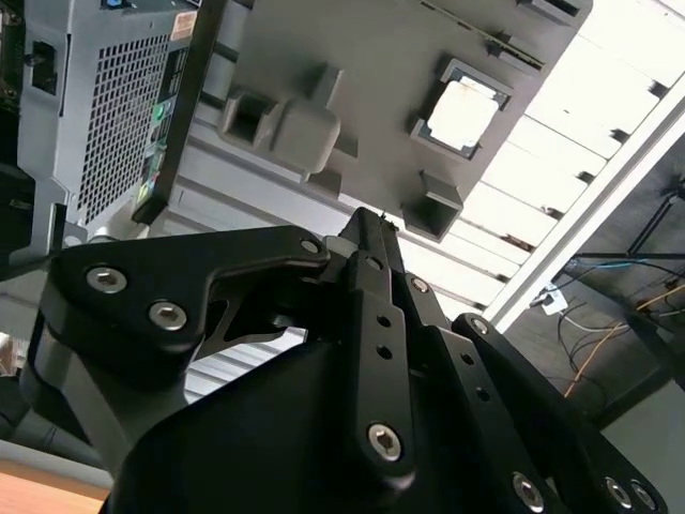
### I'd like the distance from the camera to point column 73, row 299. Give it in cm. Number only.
6.6

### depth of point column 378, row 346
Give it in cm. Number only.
8.4

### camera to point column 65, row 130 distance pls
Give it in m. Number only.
0.190

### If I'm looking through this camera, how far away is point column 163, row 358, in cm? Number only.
6.6

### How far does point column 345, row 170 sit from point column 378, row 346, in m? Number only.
0.291

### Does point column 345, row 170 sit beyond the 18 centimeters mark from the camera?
Yep

